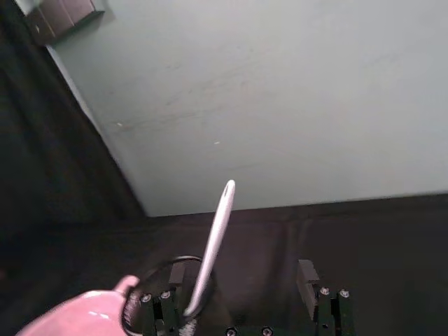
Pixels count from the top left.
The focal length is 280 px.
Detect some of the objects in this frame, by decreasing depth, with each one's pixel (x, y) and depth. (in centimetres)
1. pink bowl: [92, 313]; 33.7 cm
2. white utensil handle: [224, 208]; 21.6 cm

